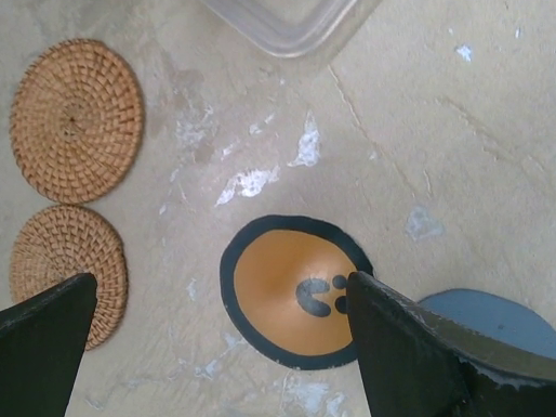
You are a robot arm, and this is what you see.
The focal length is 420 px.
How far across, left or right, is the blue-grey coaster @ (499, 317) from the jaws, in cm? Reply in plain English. Centering the tool tip on the blue-grey coaster @ (499, 317) calls for a sideways translation of 12.9cm to the right.
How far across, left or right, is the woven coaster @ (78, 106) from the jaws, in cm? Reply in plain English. Centering the tool tip on the woven coaster @ (78, 106) calls for a sideways translation of 9.9cm to the left.
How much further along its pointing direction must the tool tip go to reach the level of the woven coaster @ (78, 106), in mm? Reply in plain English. The remaining forward travel before the fingers are even with the woven coaster @ (78, 106) is 156mm.
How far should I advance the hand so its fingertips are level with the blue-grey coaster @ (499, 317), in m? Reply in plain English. The approach-axis offset between the TCP and the blue-grey coaster @ (499, 317) is 0.013m.
